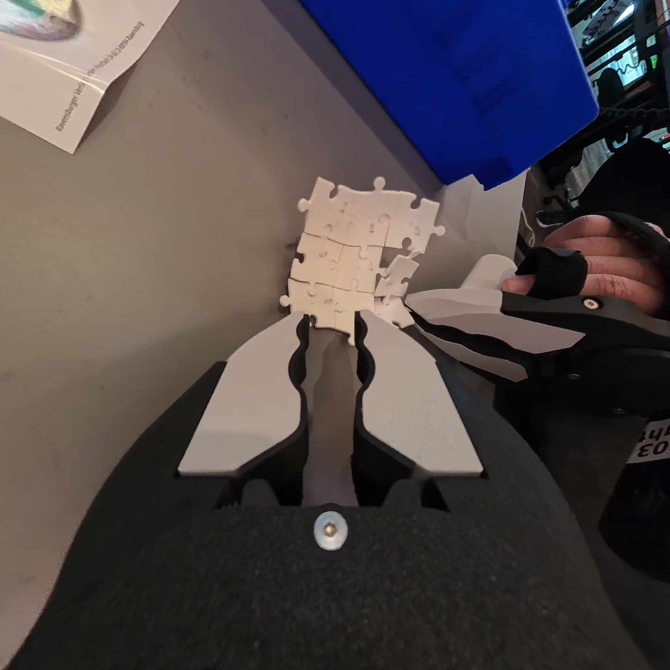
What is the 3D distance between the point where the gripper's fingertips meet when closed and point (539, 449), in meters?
0.23

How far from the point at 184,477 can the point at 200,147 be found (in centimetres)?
14.1

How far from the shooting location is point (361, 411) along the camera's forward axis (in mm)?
76

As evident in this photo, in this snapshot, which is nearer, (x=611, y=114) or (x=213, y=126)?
(x=213, y=126)

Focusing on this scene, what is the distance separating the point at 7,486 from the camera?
8.6 centimetres

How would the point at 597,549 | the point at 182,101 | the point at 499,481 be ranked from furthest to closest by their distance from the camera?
the point at 597,549 > the point at 182,101 > the point at 499,481

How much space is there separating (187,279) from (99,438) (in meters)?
0.07

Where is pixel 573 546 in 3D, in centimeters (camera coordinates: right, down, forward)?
(4.3, 3.8, 5.0)

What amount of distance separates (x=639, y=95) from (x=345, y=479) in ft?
10.00

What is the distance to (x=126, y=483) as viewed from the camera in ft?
0.20

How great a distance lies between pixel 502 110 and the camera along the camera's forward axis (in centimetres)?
18.3

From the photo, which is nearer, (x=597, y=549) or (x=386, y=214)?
(x=386, y=214)

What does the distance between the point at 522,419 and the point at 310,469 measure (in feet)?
0.73

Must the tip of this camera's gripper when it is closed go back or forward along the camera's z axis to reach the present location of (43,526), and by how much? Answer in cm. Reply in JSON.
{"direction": "back", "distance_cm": 5.3}

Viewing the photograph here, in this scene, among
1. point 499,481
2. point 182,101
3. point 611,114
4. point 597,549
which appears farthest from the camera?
point 611,114

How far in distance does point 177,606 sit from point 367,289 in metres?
0.14

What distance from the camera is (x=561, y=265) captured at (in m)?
0.14

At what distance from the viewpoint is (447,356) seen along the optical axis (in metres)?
0.23

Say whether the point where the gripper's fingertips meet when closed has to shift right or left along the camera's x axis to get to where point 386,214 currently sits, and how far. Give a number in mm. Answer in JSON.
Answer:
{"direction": "right", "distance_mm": 28}

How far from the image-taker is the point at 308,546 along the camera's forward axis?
0.05 metres

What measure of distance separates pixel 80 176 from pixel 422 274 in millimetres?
199

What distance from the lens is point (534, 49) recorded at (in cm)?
15.2

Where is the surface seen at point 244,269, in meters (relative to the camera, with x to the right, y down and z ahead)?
(-0.044, -0.032, 0.138)

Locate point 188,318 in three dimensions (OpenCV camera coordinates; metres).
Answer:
(-0.063, -0.007, 0.121)

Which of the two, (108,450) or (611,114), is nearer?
(108,450)

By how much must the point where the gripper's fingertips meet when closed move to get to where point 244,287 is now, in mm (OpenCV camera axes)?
(-43, -13, -7)

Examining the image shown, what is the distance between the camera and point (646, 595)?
165 millimetres
